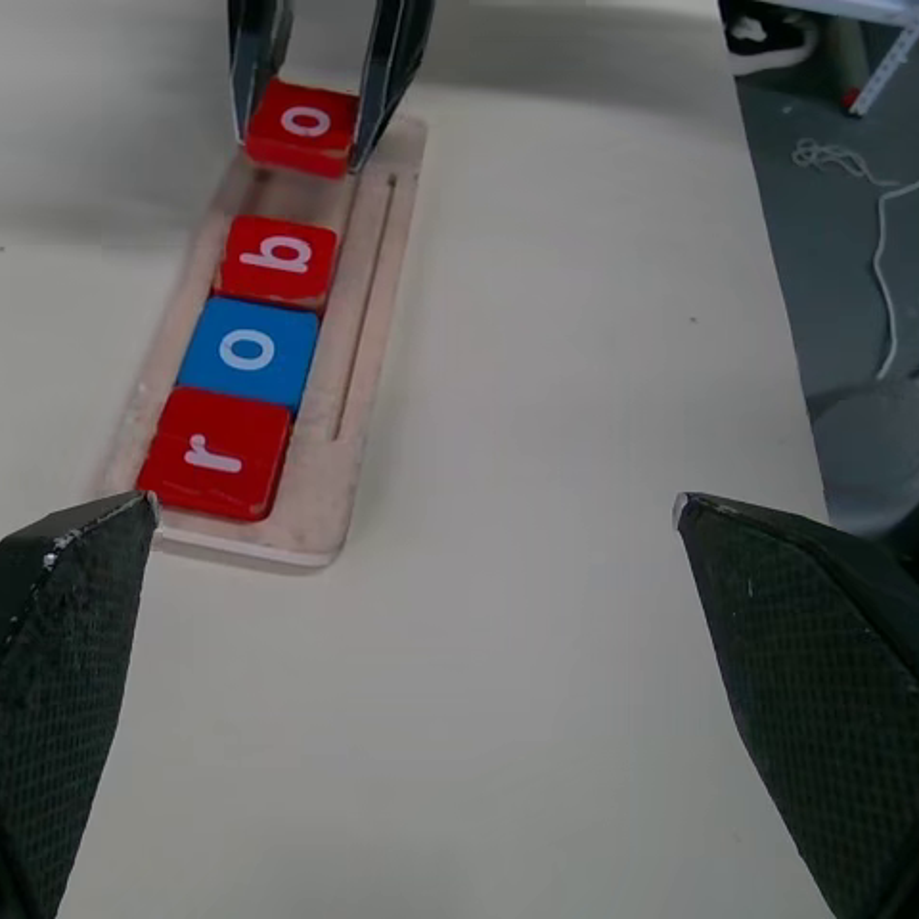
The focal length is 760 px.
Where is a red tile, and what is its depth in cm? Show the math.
Position in the image: (217, 454)
Edges: (152, 441), (279, 467)
Size in the image = √((279 − 152)² + (467 − 441)²) = 130 px
Actual size ≈ 3.1 cm
Distance = focal length × actual size ÷ size in the image = 760 × 3.1 ÷ 130 = 18.1 cm
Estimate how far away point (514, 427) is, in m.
0.201
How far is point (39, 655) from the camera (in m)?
0.067
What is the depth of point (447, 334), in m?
0.215
